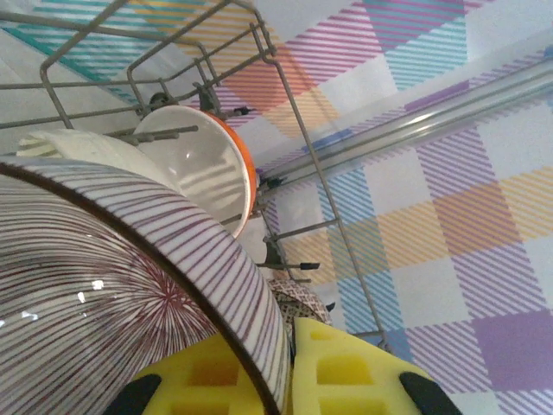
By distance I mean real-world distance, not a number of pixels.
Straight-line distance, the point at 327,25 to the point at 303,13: 31 mm.
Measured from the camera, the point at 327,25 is 350 mm away.
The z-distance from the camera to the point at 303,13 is 333 mm.
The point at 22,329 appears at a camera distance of 114 mm.
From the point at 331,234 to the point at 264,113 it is 235 mm.
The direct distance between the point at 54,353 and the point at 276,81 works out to 374 mm.
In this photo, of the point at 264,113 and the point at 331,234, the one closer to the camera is the point at 264,113.
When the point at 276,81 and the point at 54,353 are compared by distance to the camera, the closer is the point at 54,353.
